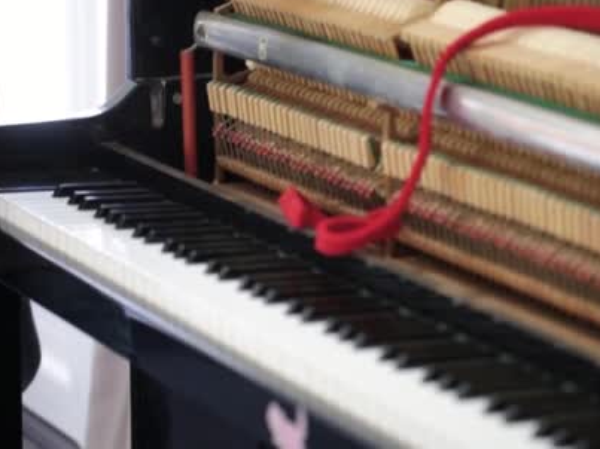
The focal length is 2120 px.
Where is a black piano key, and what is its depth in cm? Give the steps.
Pixel: (483, 378)
Edge pixels: (429, 375), (547, 384)
Apparent span = √((547 - 429)² + (384 - 375)²) = 118 px
Actual span ≈ 7.5 cm
Depth = focal length × actual span / apparent span = 2120 × 7.5 / 118 = 134.7 cm
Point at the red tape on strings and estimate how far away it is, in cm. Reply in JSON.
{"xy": [553, 15], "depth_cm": 144.0}
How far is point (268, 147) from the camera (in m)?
1.698
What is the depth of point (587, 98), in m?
1.386
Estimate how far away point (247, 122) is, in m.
1.711
